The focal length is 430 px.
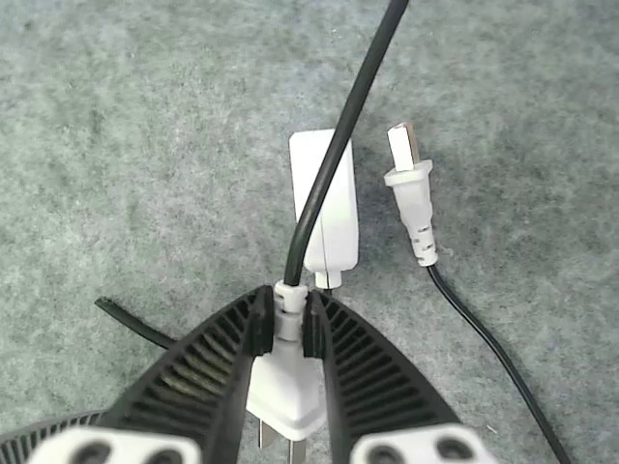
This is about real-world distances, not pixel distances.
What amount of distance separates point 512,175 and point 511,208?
0.012 metres

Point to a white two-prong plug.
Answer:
[285, 382]

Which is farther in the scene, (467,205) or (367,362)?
(467,205)

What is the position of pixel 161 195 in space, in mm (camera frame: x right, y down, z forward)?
(-69, -16, 190)

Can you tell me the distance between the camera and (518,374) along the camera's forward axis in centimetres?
16.7

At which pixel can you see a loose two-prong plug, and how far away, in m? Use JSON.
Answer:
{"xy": [411, 188], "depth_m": 0.153}

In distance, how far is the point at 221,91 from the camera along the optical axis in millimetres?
184

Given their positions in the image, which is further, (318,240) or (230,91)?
(230,91)

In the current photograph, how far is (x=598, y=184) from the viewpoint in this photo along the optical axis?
16.1 centimetres

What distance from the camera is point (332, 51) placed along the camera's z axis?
0.175 meters

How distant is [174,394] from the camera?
86mm

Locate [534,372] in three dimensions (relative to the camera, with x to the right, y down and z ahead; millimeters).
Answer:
(83, 54, 168)

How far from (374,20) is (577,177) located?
0.320ft

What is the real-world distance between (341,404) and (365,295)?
0.090 m

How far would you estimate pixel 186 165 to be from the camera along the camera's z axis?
18.8 centimetres

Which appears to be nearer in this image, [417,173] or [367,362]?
[367,362]

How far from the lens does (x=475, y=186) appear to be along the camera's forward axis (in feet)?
0.552

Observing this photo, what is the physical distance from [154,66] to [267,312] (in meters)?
0.129

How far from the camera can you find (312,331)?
0.119m
